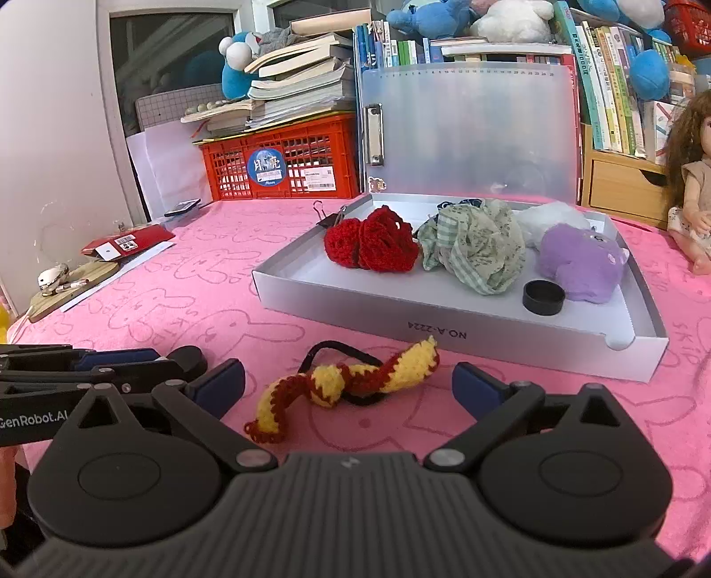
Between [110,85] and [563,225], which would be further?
[110,85]

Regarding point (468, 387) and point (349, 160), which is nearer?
point (468, 387)

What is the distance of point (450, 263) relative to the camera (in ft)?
0.839

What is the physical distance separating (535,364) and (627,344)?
5.8 cm

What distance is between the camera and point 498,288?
23.4 centimetres

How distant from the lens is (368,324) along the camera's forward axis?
0.218 metres

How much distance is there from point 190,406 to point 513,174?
0.470 metres

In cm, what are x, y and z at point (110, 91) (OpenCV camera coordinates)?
(-46.8, -37.2, 43.4)

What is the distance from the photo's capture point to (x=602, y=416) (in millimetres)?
65

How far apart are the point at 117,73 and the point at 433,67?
0.605 m

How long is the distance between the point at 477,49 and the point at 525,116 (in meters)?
0.128

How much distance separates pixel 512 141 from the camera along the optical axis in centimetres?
39.6

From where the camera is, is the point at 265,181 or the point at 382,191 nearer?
the point at 382,191

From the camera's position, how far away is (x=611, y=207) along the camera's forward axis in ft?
1.169

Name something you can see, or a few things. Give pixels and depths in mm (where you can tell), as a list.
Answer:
- red crocheted scrunchie (371, 245): 272 mm
- shallow white box (445, 327): 188 mm
- yellow-and-red crocheted hair tie (347, 387)
- green checked scrunchie (473, 242): 233 mm
- red crate (285, 162): 575 mm
- translucent clipboard (467, 129): 420 mm

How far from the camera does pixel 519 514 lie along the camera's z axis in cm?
3.8

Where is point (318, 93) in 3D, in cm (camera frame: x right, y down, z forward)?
(-5.2, -30.5, 47.1)

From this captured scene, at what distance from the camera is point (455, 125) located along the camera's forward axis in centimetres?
42.4
